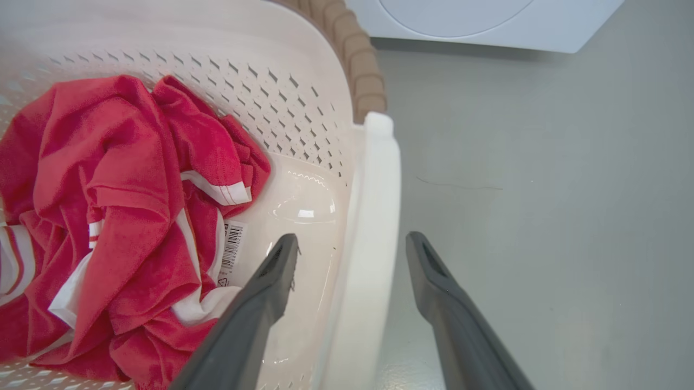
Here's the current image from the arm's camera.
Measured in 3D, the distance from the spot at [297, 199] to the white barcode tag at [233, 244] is 0.060 m.
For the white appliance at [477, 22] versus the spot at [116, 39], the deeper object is the white appliance at [477, 22].
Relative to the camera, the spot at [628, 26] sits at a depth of 0.202 m.
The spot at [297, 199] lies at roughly 0.213 m from the camera.
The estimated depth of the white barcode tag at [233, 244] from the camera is 0.206 m.
